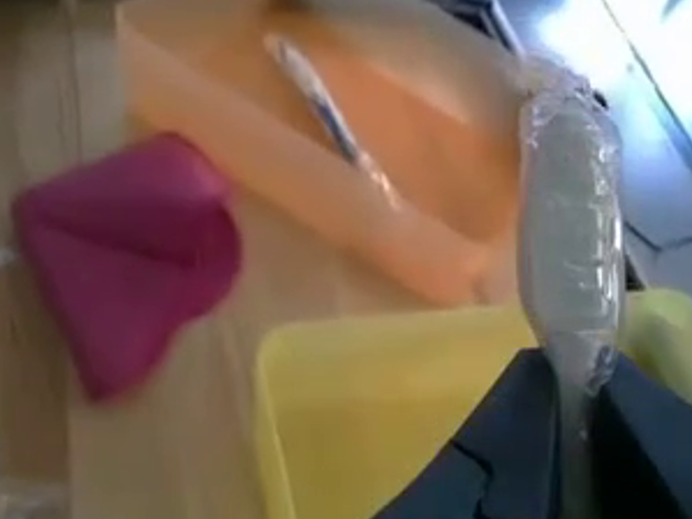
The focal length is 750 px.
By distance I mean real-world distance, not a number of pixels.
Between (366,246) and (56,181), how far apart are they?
0.163 m

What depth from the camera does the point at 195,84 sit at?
43.1cm

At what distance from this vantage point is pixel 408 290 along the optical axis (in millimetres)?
448

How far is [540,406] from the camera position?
80 mm

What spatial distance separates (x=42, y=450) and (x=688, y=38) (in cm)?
290.1

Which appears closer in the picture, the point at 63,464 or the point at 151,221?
the point at 63,464

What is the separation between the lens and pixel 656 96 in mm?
2350

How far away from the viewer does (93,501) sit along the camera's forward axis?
1.119 feet

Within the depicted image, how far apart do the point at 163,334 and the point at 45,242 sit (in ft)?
0.246

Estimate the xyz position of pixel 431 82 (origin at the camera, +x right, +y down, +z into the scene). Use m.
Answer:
(0.066, -0.134, 0.563)

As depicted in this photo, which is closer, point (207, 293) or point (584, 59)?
point (207, 293)

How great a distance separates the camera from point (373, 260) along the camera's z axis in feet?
1.473

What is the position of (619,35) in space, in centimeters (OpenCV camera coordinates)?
(98.0, -80.9, 254.8)

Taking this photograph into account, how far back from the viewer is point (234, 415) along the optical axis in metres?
0.378

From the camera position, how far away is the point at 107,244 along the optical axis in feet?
1.347

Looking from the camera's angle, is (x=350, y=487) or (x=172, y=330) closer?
(x=350, y=487)

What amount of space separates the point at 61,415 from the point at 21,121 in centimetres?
18.6

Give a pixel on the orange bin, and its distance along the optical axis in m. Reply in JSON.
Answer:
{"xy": [318, 93], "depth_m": 0.515}
